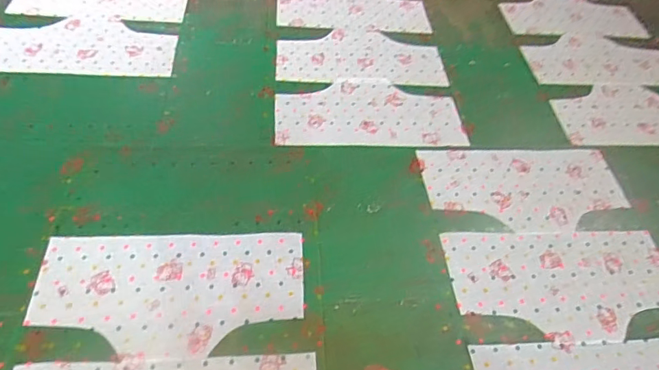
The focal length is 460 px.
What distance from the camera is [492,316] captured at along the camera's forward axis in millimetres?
601

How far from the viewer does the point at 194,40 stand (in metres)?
0.914

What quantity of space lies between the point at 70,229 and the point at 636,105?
3.336 ft

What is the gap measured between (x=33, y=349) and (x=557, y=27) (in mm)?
1171

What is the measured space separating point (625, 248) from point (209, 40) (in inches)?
32.02

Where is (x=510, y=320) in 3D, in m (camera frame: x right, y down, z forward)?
(0.235, 0.176, 0.602)

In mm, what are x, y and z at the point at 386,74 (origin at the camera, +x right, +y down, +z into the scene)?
(112, -216, 900)

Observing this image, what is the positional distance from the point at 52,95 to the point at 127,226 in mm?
316

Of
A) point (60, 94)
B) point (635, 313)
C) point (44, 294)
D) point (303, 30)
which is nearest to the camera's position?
point (44, 294)

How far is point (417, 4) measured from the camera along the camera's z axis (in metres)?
1.068

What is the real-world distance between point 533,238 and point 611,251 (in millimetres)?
114

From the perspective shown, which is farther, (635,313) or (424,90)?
(424,90)

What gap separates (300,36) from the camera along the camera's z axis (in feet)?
3.127

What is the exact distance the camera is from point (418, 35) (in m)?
0.996

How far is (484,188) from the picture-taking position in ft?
2.417

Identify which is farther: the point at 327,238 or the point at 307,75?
the point at 307,75

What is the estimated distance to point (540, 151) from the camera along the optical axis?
79.9cm

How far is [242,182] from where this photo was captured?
2.283 ft

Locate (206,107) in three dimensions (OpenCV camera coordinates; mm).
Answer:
(-212, -135, 799)

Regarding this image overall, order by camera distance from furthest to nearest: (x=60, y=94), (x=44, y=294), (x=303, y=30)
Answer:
(x=303, y=30), (x=60, y=94), (x=44, y=294)

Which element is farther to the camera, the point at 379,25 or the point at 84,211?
the point at 379,25

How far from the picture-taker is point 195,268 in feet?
1.978

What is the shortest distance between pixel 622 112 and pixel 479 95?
276mm
